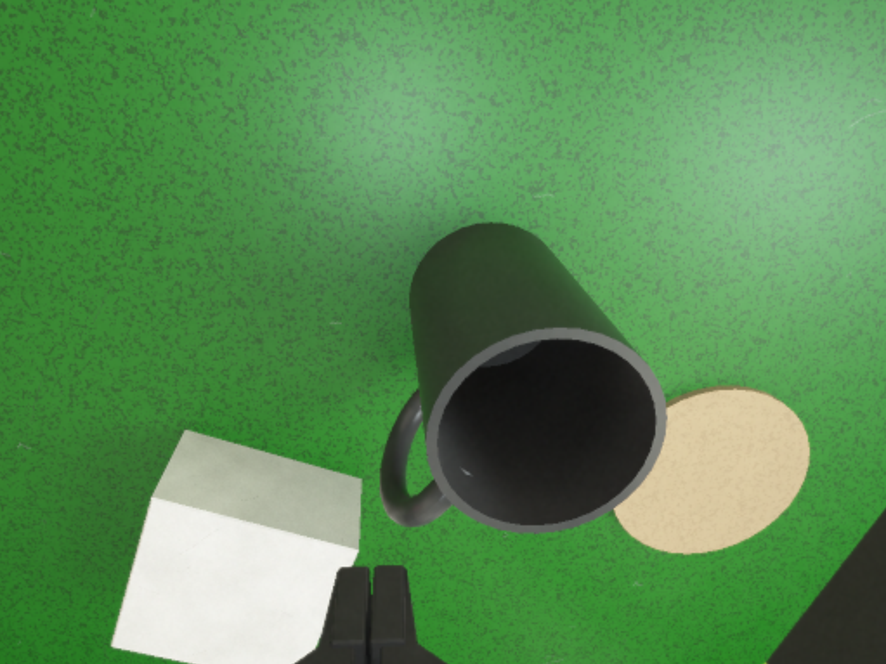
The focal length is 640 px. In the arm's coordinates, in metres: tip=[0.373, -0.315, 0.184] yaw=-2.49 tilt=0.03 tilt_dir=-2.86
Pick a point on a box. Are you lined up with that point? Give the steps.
Box: at (238, 559)
Spot straight below the gripper: (376, 351)
Error right in the picture ≈ -0.058 m
Error up in the picture ≈ -0.068 m
Picture right, in the arm's axes = (cos(yaw), sin(yaw)) = (cos(-2.49), sin(-2.49)) = (-0.795, -0.606)
Picture up, in the arm's axes = (-sin(yaw), cos(yaw)) = (0.606, -0.795)
Move = error right · picture right + error up · picture up = -0.058 · (-0.795, -0.606) + (-0.068) · (0.606, -0.795) = (0.005, 0.089) m
Goal = tip + move = (0.373, -0.315) + (0.005, 0.089) = (0.378, -0.226) m
Distance to move = √(0.005² + 0.089²) = 0.089 m
Lined up (within 0.02 m)? 0.089 ≥ 0.02, so no
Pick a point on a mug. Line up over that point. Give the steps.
Mug: at (527, 403)
Spot straight below the gripper: (376, 351)
Error right in the picture ≈ 0.059 m
Error up in the picture ≈ -0.006 m
Picture right, in the arm's axes = (cos(yaw), sin(yaw)) = (cos(-2.49), sin(-2.49)) = (-0.795, -0.606)
Picture up, in the arm's axes = (-sin(yaw), cos(yaw)) = (0.606, -0.795)
Move = error right · picture right + error up · picture up = 0.059 · (-0.795, -0.606) + (-0.006) · (0.606, -0.795) = (-0.051, -0.031) m
Goal = tip + move = (0.373, -0.315) + (-0.051, -0.031) = (0.322, -0.346) m
Distance to move = √((-0.051)² + (-0.031)²) = 0.060 m
Already lined up (within 0.02 m)? 0.060 ≥ 0.02, so no
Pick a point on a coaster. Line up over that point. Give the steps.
Coaster: at (718, 470)
Spot straight below the gripper: (376, 351)
Error right in the picture ≈ 0.162 m
Error up in the picture ≈ -0.070 m
Picture right, in the arm's axes = (cos(yaw), sin(yaw)) = (cos(-2.49), sin(-2.49)) = (-0.795, -0.606)
Picture up, in the arm's axes = (-sin(yaw), cos(yaw)) = (0.606, -0.795)
Move = error right · picture right + error up · picture up = 0.162 · (-0.795, -0.606) + (-0.070) · (0.606, -0.795) = (-0.171, -0.043) m
Goal = tip + move = (0.373, -0.315) + (-0.171, -0.043) = (0.202, -0.358) m
Distance to move = √((-0.171)² + (-0.043)²) = 0.176 m
Already lined up (within 0.02 m)? 0.176 ≥ 0.02, so no
